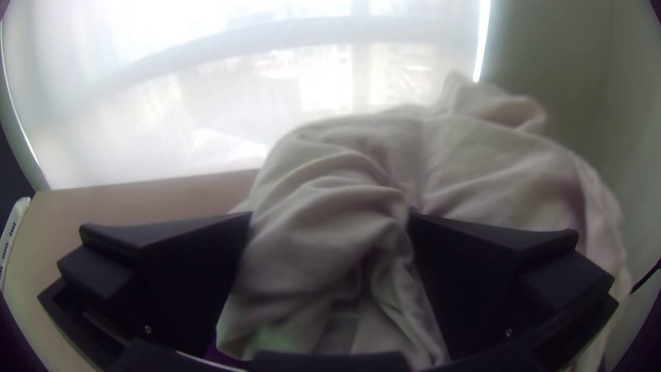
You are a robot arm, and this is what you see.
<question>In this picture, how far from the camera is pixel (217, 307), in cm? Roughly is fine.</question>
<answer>That's 7 cm.</answer>
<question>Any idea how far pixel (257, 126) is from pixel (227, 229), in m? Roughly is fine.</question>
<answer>It comes to 0.47 m.</answer>
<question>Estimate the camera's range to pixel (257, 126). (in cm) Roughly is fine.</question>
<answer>Estimated at 52 cm.</answer>
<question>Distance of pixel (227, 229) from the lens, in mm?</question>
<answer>The depth is 78 mm.</answer>
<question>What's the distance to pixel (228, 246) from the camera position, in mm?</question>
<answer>Estimated at 79 mm.</answer>
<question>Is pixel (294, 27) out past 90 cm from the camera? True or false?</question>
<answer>False</answer>
